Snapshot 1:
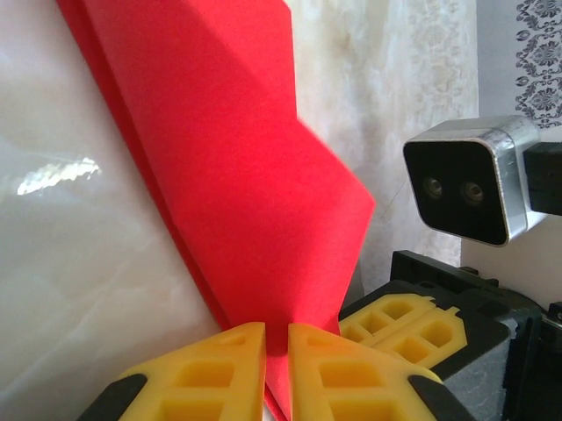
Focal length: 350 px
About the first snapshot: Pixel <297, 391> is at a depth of 6.2 centimetres.
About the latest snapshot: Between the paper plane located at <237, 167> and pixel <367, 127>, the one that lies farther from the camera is pixel <367, 127>.
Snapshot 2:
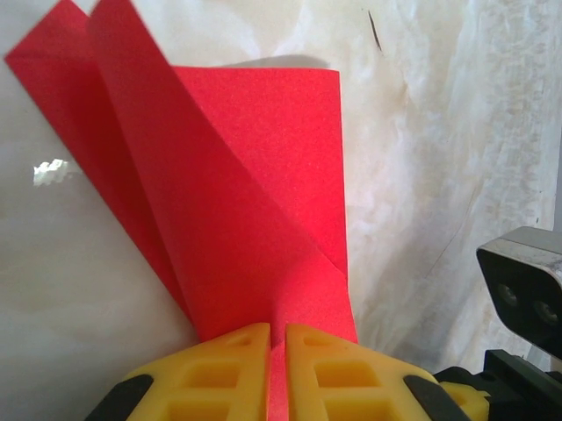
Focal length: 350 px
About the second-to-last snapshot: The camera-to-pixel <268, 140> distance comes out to 8.0 centimetres.
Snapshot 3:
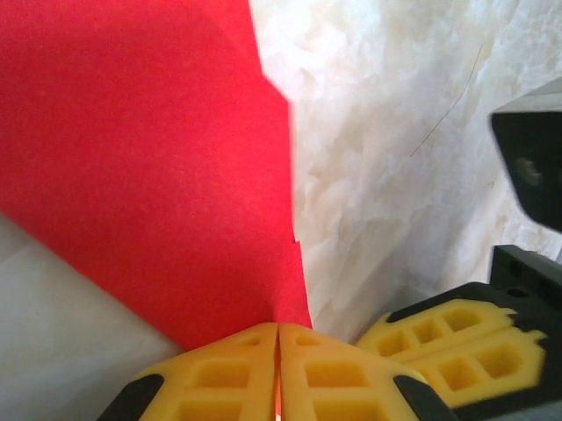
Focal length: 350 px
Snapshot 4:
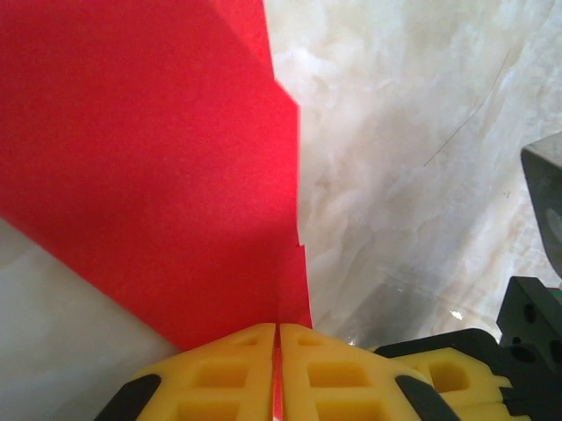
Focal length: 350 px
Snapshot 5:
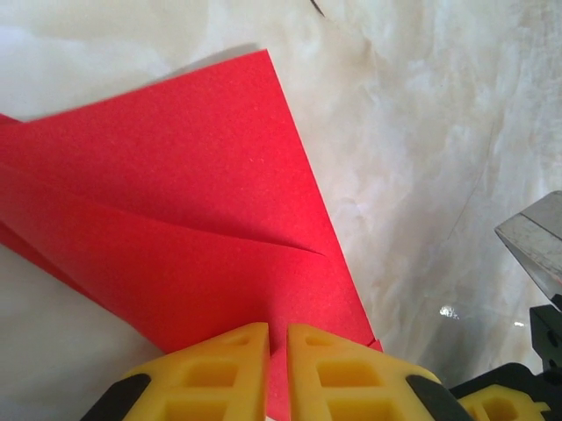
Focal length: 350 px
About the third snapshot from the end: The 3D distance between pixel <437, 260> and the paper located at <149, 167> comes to 14.7 centimetres.
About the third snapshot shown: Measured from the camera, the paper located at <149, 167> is 6.4 centimetres away.
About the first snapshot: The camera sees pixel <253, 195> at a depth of 8.1 centimetres.
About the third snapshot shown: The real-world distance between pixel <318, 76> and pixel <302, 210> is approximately 3.6 centimetres.
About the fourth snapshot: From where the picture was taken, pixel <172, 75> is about 6.1 centimetres away.
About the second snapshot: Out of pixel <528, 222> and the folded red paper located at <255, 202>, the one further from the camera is pixel <528, 222>.
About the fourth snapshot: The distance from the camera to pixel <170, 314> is 7.2 centimetres.
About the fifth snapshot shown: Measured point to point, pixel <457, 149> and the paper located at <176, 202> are 14.1 centimetres apart.
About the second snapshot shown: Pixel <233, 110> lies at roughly 8.0 centimetres from the camera.
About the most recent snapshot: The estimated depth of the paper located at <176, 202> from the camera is 7.9 centimetres.
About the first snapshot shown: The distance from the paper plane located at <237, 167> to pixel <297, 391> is 4.7 centimetres.
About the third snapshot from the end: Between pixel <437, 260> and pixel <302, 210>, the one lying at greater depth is pixel <437, 260>.
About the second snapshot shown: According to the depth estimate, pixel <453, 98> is 17.1 centimetres from the camera.
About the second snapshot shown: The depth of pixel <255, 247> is 8.5 centimetres.
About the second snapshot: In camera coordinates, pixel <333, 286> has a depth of 11.1 centimetres.
